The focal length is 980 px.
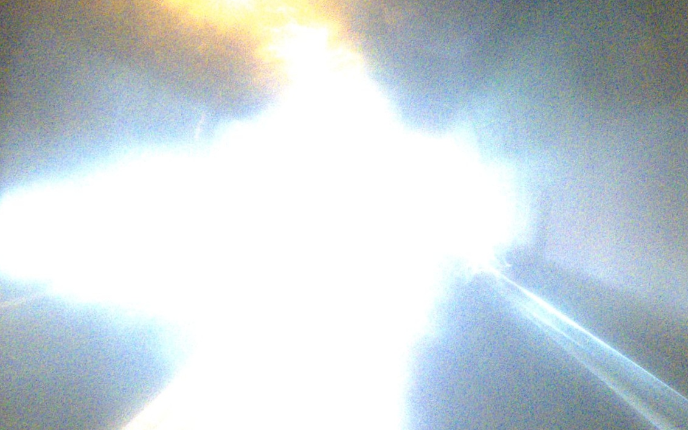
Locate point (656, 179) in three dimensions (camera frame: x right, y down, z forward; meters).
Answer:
(4.26, -0.46, 13.13)

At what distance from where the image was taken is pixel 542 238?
2361 centimetres

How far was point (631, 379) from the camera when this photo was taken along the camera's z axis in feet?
26.5

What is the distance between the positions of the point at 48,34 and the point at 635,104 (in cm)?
1097

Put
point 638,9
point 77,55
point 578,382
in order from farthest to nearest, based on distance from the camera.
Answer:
point 77,55, point 638,9, point 578,382

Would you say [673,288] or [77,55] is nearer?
[673,288]

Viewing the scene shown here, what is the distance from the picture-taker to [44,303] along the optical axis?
14532mm

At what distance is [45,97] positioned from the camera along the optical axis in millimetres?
18844

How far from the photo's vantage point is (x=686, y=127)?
38.0 ft

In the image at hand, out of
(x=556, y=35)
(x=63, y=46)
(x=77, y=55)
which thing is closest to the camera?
(x=556, y=35)

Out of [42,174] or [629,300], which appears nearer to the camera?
[629,300]

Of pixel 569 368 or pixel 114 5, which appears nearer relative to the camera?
pixel 569 368

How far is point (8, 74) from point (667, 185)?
12159 millimetres

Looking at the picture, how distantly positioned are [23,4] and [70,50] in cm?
193

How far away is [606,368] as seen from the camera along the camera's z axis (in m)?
8.75

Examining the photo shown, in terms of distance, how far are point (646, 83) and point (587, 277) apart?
4.78 metres

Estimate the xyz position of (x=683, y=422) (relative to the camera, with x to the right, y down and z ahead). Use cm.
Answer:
(243, 142, 692)

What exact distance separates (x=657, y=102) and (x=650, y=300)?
258 centimetres

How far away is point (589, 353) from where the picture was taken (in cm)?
959

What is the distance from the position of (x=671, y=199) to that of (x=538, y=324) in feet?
8.10

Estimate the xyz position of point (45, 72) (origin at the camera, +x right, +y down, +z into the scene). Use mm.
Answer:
(-5562, -2544, 18804)

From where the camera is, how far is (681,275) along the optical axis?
11.6m

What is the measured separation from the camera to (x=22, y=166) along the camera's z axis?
1871 centimetres
